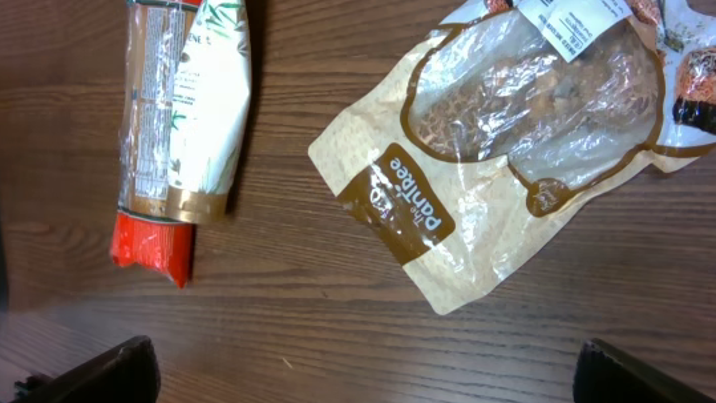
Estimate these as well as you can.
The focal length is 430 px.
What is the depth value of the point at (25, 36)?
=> Approximately 20 in.
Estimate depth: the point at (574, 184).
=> Roughly 9 in.
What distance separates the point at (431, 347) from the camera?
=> Looks like 12 in.
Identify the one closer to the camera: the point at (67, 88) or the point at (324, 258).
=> The point at (324, 258) is closest.
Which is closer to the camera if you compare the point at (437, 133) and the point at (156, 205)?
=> The point at (437, 133).
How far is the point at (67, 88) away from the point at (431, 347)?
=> approx 19 in
